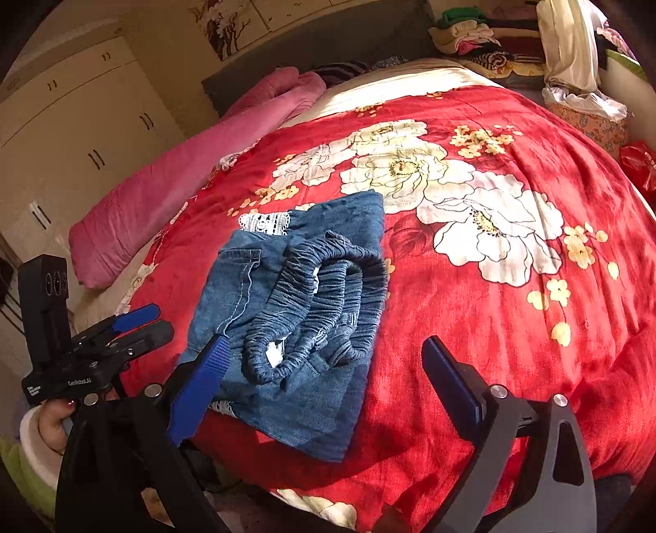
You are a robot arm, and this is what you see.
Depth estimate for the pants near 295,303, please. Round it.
16 cm.

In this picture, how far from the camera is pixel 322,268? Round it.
17 cm.

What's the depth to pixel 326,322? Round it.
15 cm.

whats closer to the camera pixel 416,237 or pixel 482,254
Pixel 482,254.

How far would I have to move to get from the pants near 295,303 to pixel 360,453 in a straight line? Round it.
11 cm.

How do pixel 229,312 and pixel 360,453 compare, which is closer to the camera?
Pixel 360,453.

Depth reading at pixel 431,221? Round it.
22 cm.

